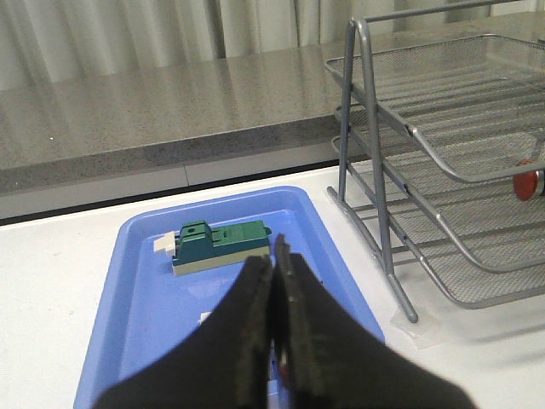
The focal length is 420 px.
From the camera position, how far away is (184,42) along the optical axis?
1.226 m

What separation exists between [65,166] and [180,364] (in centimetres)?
66.1

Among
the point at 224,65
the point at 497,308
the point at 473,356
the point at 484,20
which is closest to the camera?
the point at 473,356

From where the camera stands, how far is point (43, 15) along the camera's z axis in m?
1.127

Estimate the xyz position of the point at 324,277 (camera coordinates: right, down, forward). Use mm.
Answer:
(57, 103, 469)

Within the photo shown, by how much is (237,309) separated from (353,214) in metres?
0.481

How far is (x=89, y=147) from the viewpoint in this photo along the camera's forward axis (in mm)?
675

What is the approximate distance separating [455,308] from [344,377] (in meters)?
0.406

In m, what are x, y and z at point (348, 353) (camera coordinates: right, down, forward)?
(0.013, 0.028, 0.070)

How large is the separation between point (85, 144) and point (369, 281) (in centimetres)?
50.6

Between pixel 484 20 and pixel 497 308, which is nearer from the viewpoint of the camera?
pixel 497 308

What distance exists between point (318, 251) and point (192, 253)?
0.150m

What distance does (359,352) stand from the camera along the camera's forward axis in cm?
7.0

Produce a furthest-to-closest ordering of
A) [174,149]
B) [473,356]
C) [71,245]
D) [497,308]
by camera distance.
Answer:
[174,149], [71,245], [497,308], [473,356]

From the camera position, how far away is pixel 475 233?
495 millimetres

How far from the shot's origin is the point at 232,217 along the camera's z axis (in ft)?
1.987

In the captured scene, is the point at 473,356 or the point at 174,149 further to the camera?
the point at 174,149

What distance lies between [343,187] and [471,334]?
9.97 inches

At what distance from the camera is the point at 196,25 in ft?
3.886

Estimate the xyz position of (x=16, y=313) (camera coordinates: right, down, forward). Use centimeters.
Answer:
(-29.9, 14.9, 49.1)

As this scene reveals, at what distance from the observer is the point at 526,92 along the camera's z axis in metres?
0.494

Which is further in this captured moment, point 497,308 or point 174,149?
point 174,149

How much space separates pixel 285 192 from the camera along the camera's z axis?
1.995 feet
